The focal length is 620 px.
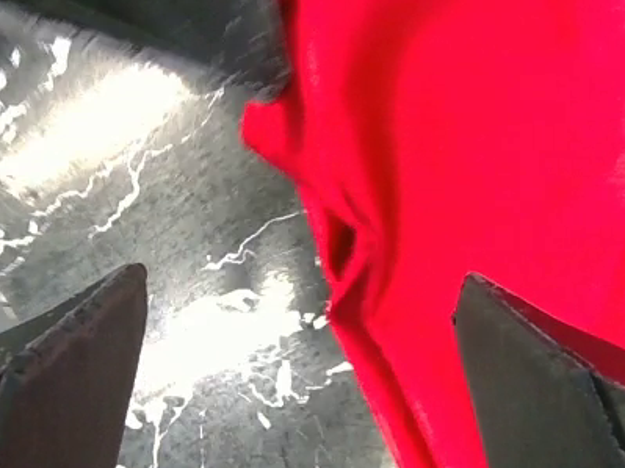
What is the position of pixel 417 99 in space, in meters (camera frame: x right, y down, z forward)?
(0.032, -0.042, 0.189)

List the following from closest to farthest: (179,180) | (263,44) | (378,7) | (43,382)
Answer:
(43,382), (263,44), (378,7), (179,180)

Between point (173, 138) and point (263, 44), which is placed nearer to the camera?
point (263, 44)

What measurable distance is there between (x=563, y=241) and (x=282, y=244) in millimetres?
92

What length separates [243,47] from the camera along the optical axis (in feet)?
0.487

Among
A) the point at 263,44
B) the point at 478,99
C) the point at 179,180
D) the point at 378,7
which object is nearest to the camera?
the point at 263,44

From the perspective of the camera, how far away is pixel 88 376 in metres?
0.112

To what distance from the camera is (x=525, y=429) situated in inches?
4.14

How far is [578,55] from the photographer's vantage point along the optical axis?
19.3 centimetres

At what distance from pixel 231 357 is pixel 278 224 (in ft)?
0.167

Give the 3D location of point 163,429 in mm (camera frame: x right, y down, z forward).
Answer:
(-54, 71, 226)

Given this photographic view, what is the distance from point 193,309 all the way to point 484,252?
102 mm

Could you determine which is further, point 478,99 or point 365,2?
point 478,99

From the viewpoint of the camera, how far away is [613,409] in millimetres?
76

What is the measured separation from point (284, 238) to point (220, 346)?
0.149 ft

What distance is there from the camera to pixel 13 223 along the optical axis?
220mm

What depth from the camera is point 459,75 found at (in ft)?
0.625

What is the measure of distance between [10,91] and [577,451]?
0.210 m

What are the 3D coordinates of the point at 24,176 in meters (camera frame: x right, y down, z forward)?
(-0.104, -0.021, 0.218)

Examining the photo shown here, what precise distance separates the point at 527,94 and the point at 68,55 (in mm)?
156

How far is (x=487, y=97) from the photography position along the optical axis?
19.3 centimetres

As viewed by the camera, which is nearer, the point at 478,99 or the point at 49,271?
the point at 478,99

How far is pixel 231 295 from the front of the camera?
217 mm
